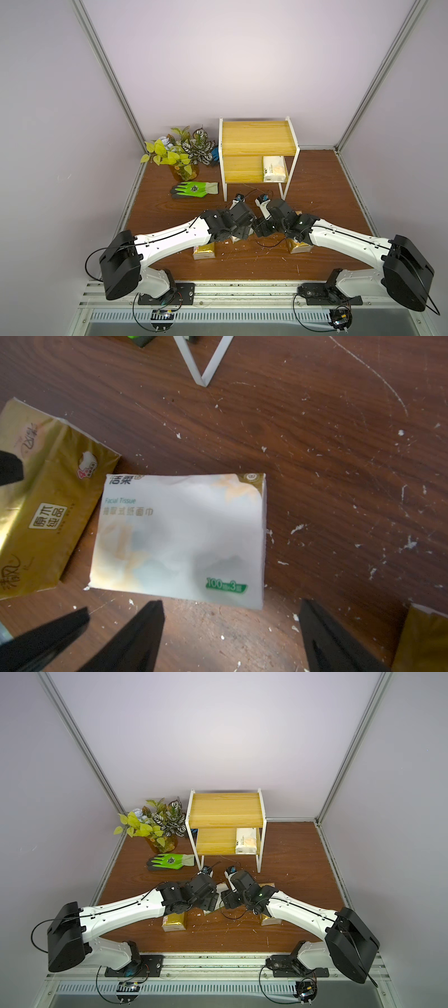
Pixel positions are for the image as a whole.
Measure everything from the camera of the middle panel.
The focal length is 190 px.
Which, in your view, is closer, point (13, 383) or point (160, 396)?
point (160, 396)

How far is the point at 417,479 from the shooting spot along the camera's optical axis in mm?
164

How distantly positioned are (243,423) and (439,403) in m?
0.179

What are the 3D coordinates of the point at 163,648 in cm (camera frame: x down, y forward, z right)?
(13.3, 18.4, -5.9)

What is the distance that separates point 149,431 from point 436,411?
295 mm

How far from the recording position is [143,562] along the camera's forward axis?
5.45 inches

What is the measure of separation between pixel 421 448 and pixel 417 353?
94mm

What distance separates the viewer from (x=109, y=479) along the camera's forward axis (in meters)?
0.154

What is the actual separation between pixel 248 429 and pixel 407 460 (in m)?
0.148

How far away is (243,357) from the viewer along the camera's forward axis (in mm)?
228

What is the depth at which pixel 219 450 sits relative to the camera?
211mm

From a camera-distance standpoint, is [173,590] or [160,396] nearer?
[173,590]

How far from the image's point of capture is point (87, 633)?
0.669 ft

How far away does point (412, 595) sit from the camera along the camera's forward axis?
5.93 inches

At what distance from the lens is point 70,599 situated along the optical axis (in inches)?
8.50

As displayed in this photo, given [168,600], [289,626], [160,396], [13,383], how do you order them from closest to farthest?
[289,626], [168,600], [160,396], [13,383]

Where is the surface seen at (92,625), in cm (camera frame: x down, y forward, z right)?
(12.4, 20.4, -14.4)
